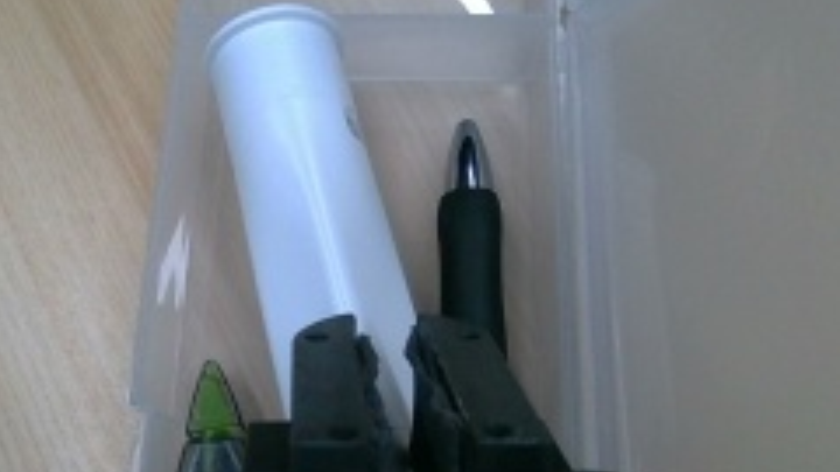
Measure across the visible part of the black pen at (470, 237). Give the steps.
Actual size ≈ 1.2 cm
Edges: (438, 239), (501, 237)
Size in pixels = √((501 − 438)² + (239 − 237)²) = 63 px
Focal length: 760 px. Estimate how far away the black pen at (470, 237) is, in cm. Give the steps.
Distance from the camera = focal length × actual size / size in pixels = 760 × 1.2 / 63 = 14.5 cm
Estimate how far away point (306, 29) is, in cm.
12.2
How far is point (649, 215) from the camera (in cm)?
14.6
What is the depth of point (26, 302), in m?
0.151
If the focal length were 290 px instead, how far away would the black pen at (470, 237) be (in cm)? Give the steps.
Distance from the camera = focal length × actual size / size in pixels = 290 × 1.2 / 63 = 5.5 cm
